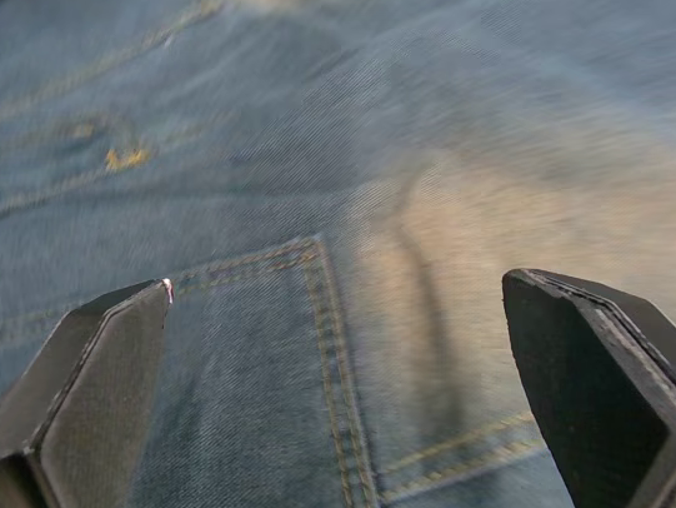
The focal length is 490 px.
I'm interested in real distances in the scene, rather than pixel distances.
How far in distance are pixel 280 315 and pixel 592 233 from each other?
4.58 inches

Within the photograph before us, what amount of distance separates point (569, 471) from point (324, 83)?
0.619 feet

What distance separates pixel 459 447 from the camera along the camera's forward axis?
0.147 meters

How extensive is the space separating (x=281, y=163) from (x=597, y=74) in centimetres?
14.0

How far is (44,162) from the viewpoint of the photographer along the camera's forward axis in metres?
0.227

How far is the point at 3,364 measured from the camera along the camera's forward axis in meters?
0.186

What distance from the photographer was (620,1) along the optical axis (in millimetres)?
224

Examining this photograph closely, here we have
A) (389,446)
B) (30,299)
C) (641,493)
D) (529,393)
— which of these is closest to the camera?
(641,493)

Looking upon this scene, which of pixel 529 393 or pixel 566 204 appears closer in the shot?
pixel 529 393

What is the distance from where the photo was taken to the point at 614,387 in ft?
0.226

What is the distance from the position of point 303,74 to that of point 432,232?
10.4 centimetres

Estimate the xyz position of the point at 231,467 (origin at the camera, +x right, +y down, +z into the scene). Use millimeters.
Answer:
(-34, 68, 156)

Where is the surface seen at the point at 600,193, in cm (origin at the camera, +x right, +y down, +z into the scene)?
(9.8, -2.3, 18.4)

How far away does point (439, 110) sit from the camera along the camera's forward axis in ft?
0.679

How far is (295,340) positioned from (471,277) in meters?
0.066

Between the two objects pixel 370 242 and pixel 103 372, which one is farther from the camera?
pixel 370 242

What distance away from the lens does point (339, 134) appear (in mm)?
208

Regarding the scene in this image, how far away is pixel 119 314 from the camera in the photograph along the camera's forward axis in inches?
2.98

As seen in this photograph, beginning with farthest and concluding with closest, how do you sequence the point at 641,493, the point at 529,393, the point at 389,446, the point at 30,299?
the point at 30,299 → the point at 389,446 → the point at 529,393 → the point at 641,493

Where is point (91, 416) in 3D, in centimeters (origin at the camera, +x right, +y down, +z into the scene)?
(-3.5, 2.3, 6.8)

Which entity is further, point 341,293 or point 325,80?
point 325,80

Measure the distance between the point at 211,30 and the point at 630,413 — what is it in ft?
0.863

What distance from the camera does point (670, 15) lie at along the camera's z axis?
0.710ft
